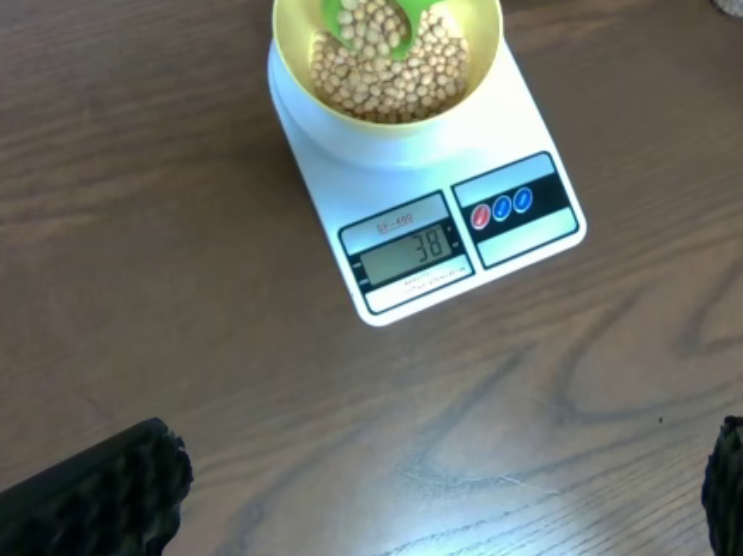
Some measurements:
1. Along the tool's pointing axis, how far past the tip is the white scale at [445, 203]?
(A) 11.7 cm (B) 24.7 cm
(B) 24.7 cm
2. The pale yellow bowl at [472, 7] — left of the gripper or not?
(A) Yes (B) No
(B) No
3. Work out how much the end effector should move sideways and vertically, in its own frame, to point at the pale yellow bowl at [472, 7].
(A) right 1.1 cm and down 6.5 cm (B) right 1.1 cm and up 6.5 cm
(B) right 1.1 cm and up 6.5 cm
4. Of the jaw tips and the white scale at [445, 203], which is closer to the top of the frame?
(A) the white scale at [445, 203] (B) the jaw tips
(A) the white scale at [445, 203]
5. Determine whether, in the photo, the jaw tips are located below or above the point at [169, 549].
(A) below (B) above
(B) above
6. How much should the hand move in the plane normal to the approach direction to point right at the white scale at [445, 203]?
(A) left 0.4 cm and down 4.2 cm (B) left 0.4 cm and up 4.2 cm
(A) left 0.4 cm and down 4.2 cm
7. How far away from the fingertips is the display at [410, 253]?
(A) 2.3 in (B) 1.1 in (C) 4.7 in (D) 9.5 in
(D) 9.5 in
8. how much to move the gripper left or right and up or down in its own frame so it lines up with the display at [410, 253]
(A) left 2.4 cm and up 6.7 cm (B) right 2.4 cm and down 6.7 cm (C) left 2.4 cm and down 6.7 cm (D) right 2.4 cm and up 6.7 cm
(C) left 2.4 cm and down 6.7 cm
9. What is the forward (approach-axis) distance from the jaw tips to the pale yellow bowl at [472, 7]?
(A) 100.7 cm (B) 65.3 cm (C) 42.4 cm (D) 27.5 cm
(D) 27.5 cm
